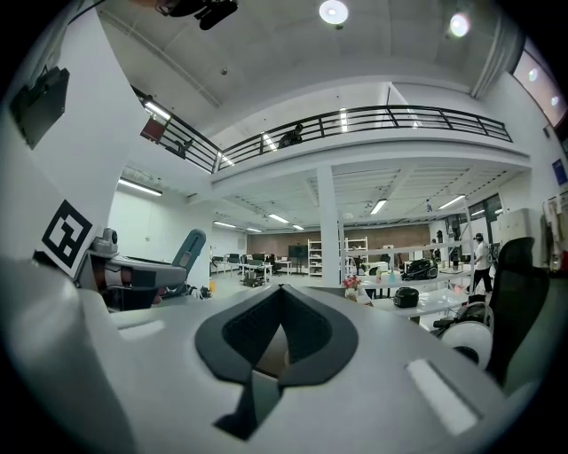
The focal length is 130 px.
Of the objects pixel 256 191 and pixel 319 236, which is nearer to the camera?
pixel 256 191

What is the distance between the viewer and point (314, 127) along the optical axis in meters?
2.200

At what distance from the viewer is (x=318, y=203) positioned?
3.341 m

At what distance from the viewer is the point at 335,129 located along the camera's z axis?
2.018 meters

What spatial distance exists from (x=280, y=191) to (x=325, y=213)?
1.697 metres

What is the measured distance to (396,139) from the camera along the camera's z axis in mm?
1304

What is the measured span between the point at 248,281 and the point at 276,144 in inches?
179.56

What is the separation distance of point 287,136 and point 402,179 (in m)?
2.311

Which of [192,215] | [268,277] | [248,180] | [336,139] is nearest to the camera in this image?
[336,139]

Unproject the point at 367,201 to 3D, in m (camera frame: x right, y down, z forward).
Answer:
(2.393, -0.609, 3.426)

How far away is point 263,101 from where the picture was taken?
267.7cm

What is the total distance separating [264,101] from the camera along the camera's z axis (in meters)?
2.663

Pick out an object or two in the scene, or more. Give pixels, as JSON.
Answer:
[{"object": "knife", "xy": [188, 251]}]

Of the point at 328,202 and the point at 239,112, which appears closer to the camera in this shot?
the point at 328,202

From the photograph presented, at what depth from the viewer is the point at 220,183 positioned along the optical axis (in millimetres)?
2561

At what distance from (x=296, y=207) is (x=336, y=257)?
2.963 meters

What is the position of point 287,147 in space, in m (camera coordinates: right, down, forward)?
(0.065, -1.167, 1.907)

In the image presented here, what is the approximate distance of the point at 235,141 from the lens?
16.605ft
